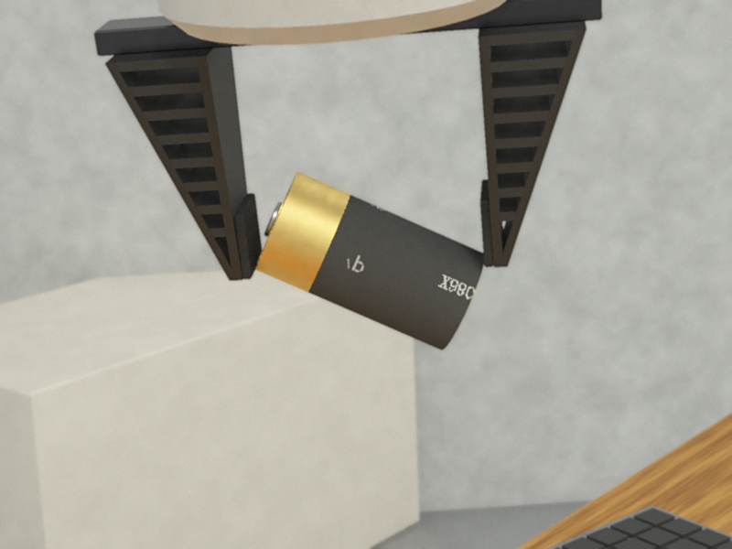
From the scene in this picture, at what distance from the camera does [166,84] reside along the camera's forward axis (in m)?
0.32

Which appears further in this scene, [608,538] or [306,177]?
[608,538]

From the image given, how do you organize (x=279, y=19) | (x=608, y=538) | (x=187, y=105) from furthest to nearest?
(x=608, y=538)
(x=187, y=105)
(x=279, y=19)

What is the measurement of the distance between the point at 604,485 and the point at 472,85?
0.83 meters

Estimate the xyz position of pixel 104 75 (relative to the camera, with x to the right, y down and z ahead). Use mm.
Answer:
(-467, -356, 2516)

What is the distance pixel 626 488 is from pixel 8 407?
1.31m

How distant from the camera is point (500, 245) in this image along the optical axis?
0.33 meters

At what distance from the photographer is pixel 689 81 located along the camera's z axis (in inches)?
102.24

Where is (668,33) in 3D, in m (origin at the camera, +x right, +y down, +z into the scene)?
(0.552, -0.440, 2.573)

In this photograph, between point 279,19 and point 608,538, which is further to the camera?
point 608,538

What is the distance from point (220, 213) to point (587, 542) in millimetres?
478

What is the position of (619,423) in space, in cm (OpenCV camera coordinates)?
(49.5, 29.0, 274.6)

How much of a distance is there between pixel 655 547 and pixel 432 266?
0.46m

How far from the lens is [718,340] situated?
2721 millimetres

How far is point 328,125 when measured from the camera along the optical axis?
256.7 cm

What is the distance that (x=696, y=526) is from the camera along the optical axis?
770 mm

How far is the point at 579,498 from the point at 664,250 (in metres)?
0.52

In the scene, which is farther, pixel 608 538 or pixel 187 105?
pixel 608 538

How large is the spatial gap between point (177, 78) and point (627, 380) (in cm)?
247.8

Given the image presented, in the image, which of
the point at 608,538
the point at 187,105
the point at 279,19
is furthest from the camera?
the point at 608,538

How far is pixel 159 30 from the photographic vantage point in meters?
0.32

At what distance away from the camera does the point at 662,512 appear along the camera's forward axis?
78.9 cm

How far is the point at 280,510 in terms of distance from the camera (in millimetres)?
2393
